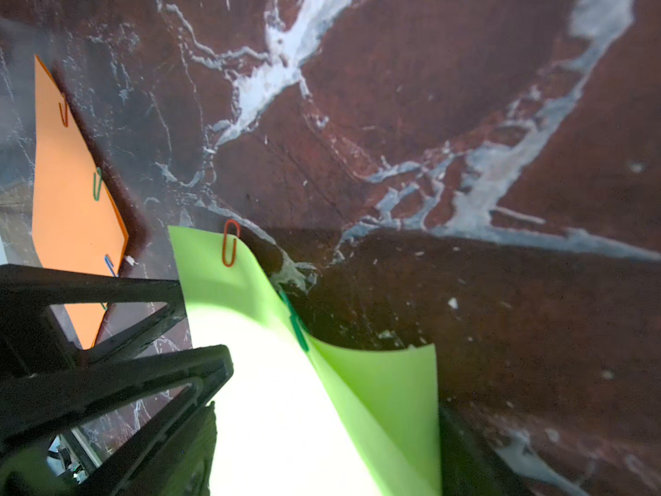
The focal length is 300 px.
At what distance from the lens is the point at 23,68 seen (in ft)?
0.775

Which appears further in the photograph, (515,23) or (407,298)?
(407,298)

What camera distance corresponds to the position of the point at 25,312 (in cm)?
11.9

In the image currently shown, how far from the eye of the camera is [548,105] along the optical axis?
0.221 feet

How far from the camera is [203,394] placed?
11.2cm

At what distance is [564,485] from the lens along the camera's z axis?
0.268ft

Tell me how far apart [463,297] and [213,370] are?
92 millimetres

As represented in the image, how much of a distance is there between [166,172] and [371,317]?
127 mm

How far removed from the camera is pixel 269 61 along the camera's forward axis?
0.105 meters

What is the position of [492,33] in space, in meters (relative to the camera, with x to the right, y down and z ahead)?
(0.037, -0.046, 0.070)

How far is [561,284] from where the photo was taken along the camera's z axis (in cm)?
7.3

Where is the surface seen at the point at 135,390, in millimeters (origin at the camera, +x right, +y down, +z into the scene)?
(-62, 43, 93)

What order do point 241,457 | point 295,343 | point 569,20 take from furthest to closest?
1. point 241,457
2. point 295,343
3. point 569,20

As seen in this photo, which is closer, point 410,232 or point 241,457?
point 410,232

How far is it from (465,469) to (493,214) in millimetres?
62

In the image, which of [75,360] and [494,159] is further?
[75,360]

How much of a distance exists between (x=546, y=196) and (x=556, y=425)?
56mm

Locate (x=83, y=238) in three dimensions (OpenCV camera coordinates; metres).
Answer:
(-0.199, -0.007, 0.235)

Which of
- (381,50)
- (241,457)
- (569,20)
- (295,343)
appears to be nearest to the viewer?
(569,20)

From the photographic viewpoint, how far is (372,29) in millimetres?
84

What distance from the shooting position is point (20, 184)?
316mm

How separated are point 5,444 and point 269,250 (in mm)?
88

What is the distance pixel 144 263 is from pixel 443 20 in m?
0.197
